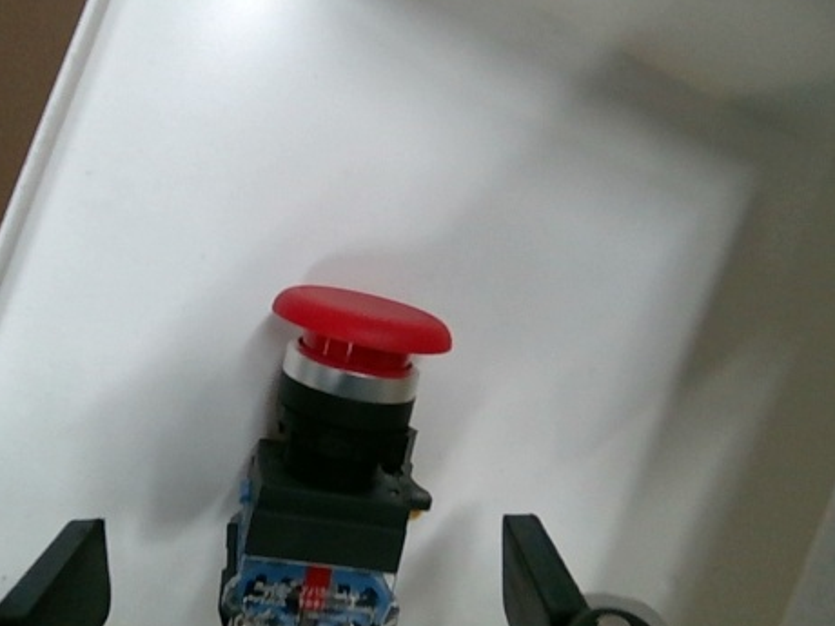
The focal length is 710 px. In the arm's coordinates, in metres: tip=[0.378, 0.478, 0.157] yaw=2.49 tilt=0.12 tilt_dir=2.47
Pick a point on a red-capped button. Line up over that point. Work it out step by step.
Red-capped button: pixel (333, 458)
Where the gripper would land: (304, 532)
Offset right in the picture ≈ 0.004 m
Offset up in the picture ≈ 0.026 m
Picture right, in the arm's axes = (cos(yaw), sin(yaw)) = (cos(2.49), sin(2.49)) = (-0.795, 0.606)
Picture up, in the arm's axes = (-sin(yaw), cos(yaw)) = (-0.606, -0.795)
Move = offset right × picture right + offset up × picture up = 0.004 × (-0.795, 0.606) + 0.026 × (-0.606, -0.795) = (-0.019, -0.018) m
New position = tip + move = (0.378, 0.478) + (-0.019, -0.018) = (0.359, 0.460) m
Distance to move = √((-0.019)² + (-0.018)²) = 0.026 m
Lined up already (within 0.02 m)? 0.026 ≥ 0.02, so no
